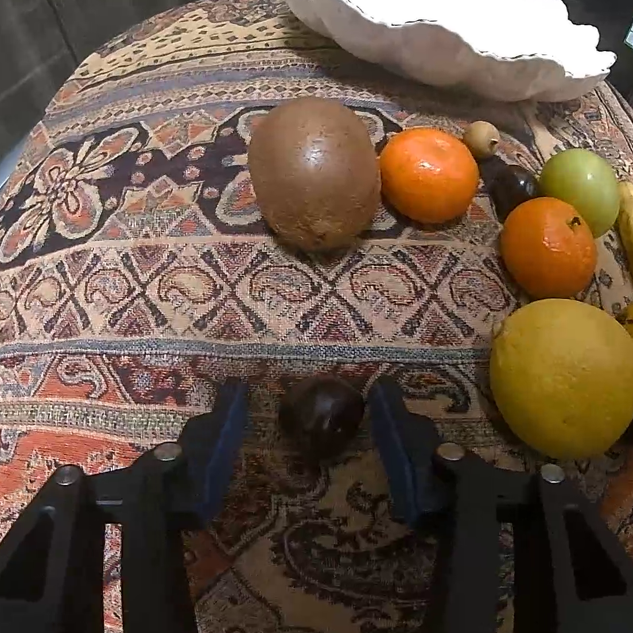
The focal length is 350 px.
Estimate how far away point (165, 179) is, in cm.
16.9
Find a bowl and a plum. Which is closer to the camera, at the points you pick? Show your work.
Bowl: pixel (427, 50), depth: about 14.6 cm
Plum: pixel (321, 415), depth: about 10.5 cm
Comparison: 10.5 < 14.6
Answer: plum
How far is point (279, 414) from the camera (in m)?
0.12
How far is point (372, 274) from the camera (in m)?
0.14
